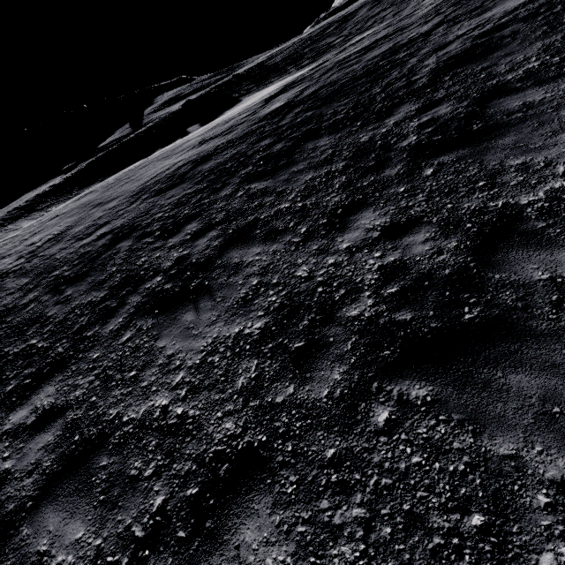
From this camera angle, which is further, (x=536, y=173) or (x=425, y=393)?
(x=536, y=173)

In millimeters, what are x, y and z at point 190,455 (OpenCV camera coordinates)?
(-980, 1833, 3000)

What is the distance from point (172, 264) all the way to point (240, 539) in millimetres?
4717

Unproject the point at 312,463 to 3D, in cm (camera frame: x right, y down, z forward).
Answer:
(28, 164, 256)

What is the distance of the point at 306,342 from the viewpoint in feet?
11.2

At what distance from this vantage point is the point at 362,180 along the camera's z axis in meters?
5.37

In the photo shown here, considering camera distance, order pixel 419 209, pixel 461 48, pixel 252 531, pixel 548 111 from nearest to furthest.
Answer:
pixel 252 531 < pixel 419 209 < pixel 548 111 < pixel 461 48

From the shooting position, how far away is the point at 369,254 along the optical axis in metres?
4.02

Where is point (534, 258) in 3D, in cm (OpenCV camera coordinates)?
(277, -27, 311)

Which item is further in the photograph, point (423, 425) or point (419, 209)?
point (419, 209)

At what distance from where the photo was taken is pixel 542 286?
2879 millimetres

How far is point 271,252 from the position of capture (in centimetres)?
489

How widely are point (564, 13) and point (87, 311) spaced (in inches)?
507

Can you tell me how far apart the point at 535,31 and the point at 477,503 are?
33.1 feet

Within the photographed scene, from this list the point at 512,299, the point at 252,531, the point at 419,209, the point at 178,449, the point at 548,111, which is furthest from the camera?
the point at 548,111

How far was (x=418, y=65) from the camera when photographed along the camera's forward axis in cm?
829

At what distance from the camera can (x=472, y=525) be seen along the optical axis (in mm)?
1978

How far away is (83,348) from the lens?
500cm

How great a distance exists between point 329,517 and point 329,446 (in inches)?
20.1

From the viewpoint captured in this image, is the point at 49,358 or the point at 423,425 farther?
the point at 49,358

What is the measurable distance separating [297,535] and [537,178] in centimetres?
506

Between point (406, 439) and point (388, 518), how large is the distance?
23.3 inches

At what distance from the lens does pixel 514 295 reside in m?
2.92
